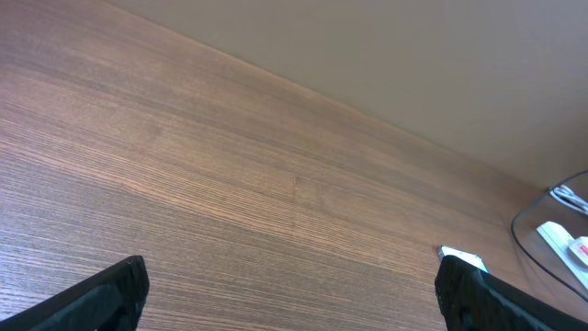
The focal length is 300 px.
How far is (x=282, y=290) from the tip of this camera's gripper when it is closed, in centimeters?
17.0

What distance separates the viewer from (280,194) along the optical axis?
0.33m

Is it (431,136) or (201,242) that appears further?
(431,136)

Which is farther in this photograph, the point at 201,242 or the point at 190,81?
the point at 190,81

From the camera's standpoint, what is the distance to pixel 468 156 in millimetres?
704

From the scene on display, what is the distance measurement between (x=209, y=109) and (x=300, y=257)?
233mm

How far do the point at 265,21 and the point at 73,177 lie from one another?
40.6 cm

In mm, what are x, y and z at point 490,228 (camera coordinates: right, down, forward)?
(323, 103, 488)

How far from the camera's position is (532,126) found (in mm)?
651

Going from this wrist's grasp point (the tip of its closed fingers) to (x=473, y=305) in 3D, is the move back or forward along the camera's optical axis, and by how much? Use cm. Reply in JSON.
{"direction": "back", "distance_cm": 1.7}

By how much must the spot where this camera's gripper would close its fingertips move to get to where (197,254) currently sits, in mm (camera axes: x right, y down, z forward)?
(-78, 37, 146)

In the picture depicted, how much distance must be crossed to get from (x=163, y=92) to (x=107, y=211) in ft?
0.65

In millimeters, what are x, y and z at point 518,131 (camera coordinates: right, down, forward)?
(501, -79, 660)

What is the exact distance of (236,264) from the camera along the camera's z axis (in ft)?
0.82

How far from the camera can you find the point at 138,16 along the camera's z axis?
0.51 metres

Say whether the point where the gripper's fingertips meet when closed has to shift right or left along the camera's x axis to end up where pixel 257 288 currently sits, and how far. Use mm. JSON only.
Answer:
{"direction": "left", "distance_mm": 29}

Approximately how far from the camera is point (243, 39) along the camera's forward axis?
540mm

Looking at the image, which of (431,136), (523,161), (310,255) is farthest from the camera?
(523,161)

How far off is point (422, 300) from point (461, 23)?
0.47 m

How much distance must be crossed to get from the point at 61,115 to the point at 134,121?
6.4 centimetres

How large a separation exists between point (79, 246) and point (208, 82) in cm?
30.4

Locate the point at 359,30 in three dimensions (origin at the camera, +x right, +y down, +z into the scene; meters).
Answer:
(0.116, -0.242, 0.530)

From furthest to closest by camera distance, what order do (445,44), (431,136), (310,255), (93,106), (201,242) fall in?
(431,136)
(445,44)
(93,106)
(310,255)
(201,242)

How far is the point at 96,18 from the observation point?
1.469 ft

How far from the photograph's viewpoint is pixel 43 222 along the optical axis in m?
0.21

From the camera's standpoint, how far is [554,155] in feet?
2.30
